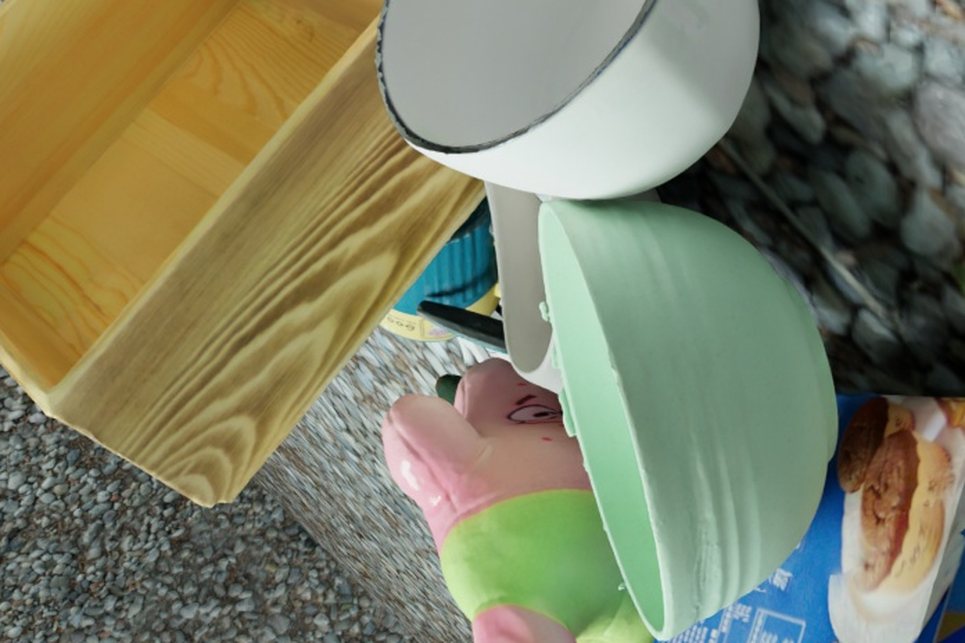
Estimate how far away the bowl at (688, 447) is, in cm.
43.2
